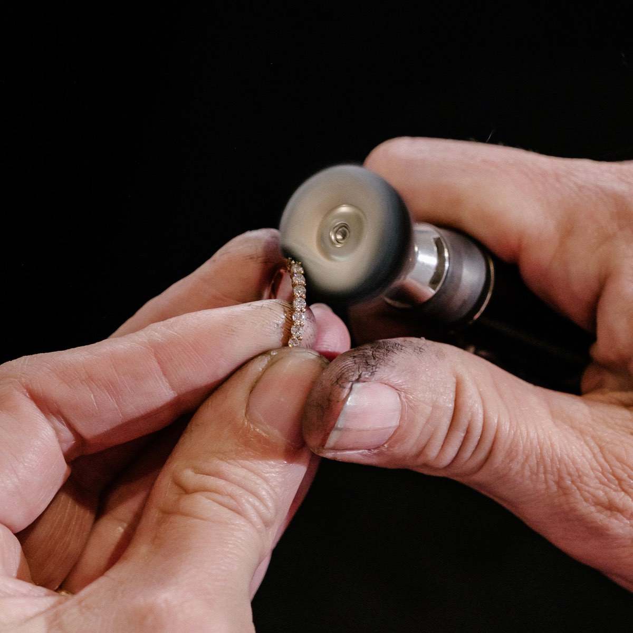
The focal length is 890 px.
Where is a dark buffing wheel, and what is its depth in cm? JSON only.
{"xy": [347, 233], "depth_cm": 14.1}
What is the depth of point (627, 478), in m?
0.150
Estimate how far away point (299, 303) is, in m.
0.153
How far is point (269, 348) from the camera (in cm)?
15.5
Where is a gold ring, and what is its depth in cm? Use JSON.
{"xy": [297, 301], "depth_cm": 15.3}
